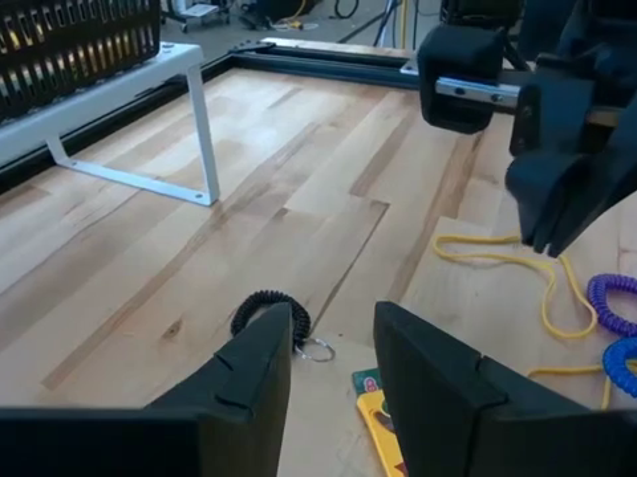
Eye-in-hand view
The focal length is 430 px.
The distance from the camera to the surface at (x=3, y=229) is 361 mm.
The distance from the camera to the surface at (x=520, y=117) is 217 mm.
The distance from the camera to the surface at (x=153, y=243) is 344 mm.
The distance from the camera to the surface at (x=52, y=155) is 451 mm.
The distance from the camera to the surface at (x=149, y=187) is 408 mm.
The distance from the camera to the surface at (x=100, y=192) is 407 mm.
